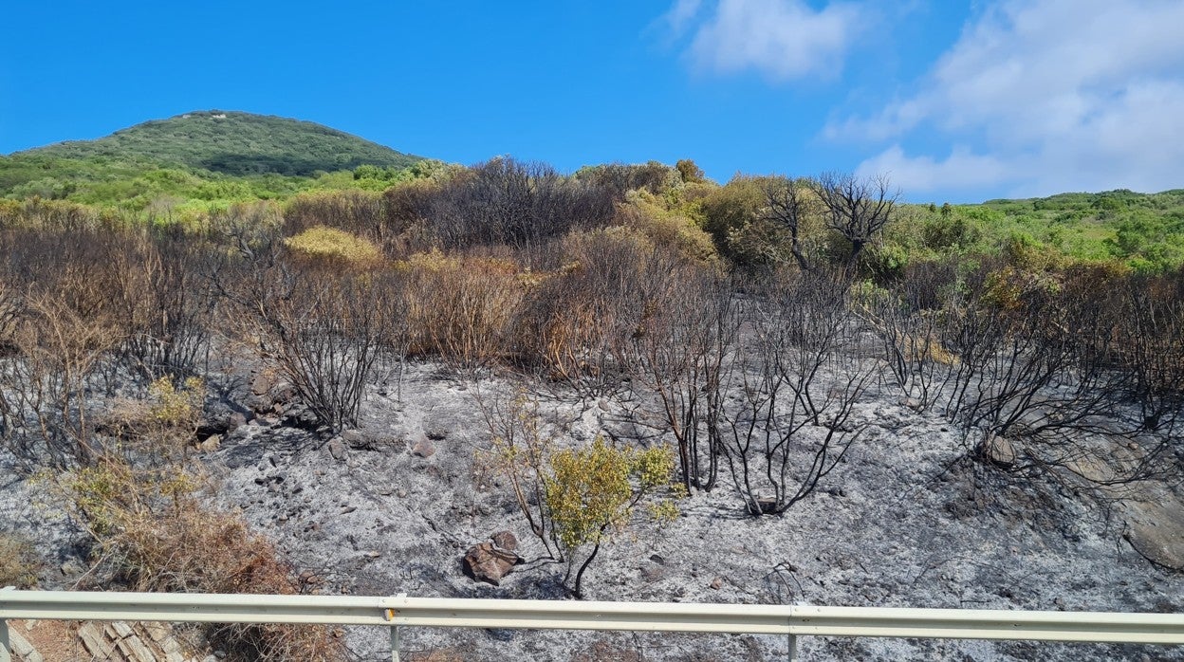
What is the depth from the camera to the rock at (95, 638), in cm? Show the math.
Edge pixels: (83, 623), (107, 659)
Physical size across the line of sight ≈ 29.6 cm
Apparent size = √((107 - 83)² + (659 - 623)²) = 43 px
Focal length ≈ 710 px
Depth = focal length × physical size / apparent size = 710 × 29.6 / 43 = 488.7 cm
